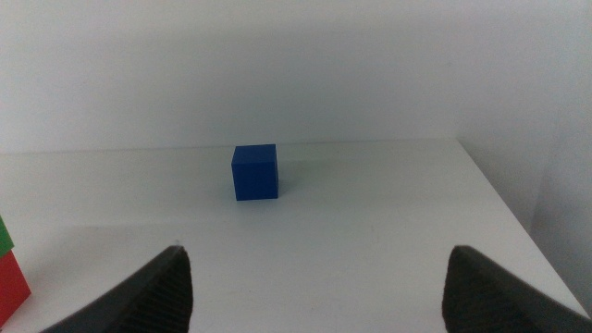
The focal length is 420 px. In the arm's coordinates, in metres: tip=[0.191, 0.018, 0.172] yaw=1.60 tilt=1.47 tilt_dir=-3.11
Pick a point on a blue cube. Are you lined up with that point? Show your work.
Blue cube: at (254, 172)
Spot straight below the gripper: below the image
Error right in the image ≈ -0.060 m
Error up in the image ≈ 0.343 m
Image right, in the arm's axes = (cos(yaw), sin(yaw)) = (cos(1.60), sin(1.60)) = (-0.029, 1.000)
Image up, in the arm's axes = (-sin(yaw), cos(yaw)) = (-1.000, -0.029)
Move = error right × image right + error up × image up = -0.060 × (-0.029, 1.000) + 0.343 × (-1.000, -0.029) = (-0.341, -0.070) m
Target = tip + move = (0.191, 0.018) + (-0.341, -0.070) = (-0.150, -0.052) m
Length of the move = √((-0.341)² + (-0.070)²) = 0.348 m
Lined up (within 0.02 m)? 0.348 ≥ 0.02, so no
